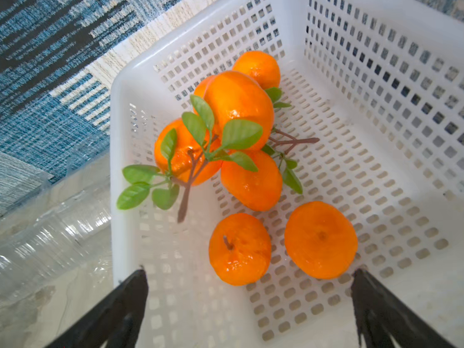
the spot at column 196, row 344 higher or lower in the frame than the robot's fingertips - lower
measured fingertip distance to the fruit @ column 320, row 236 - 8.4 cm
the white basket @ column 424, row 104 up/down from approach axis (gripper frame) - 5.6 cm up
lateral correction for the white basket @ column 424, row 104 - right
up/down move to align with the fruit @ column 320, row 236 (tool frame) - 2.9 cm down
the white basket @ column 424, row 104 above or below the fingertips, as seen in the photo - above
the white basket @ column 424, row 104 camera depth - 16.0 cm
